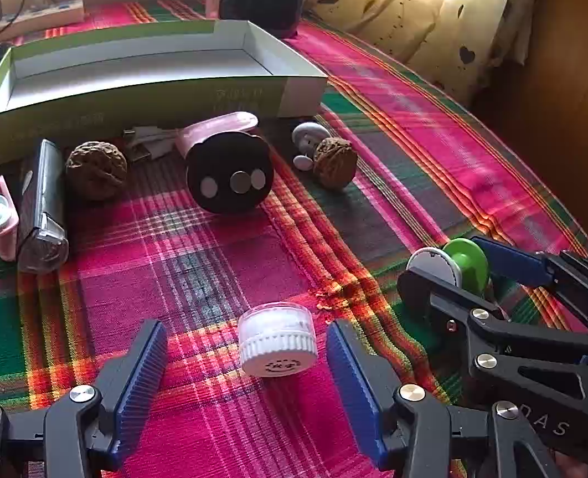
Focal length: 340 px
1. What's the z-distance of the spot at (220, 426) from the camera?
I'd say 104 millimetres.
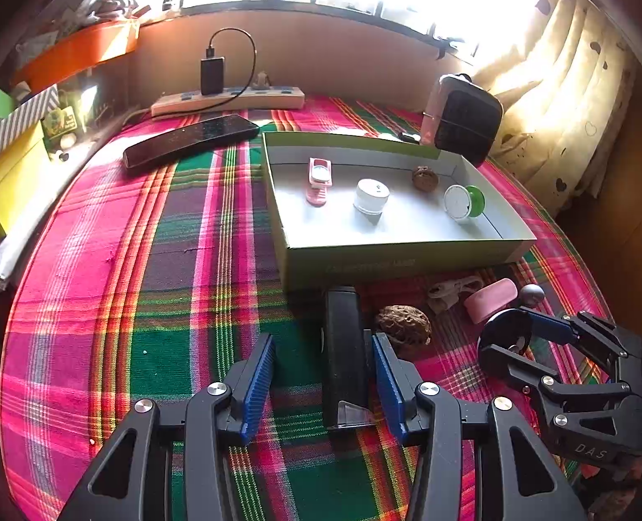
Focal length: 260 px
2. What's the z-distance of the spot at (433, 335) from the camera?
I'd say 144 millimetres.
